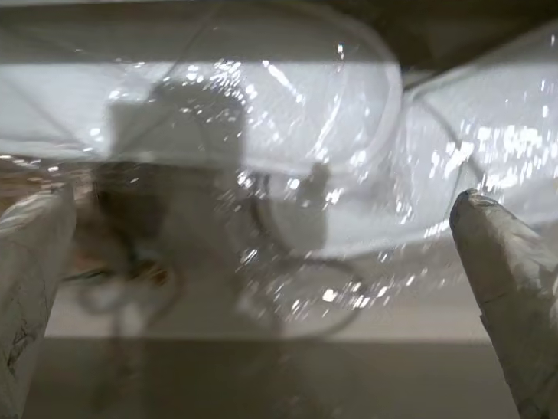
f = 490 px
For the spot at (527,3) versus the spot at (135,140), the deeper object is the spot at (527,3).
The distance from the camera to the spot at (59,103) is 0.25 metres.
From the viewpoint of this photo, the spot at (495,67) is 0.29 metres away.
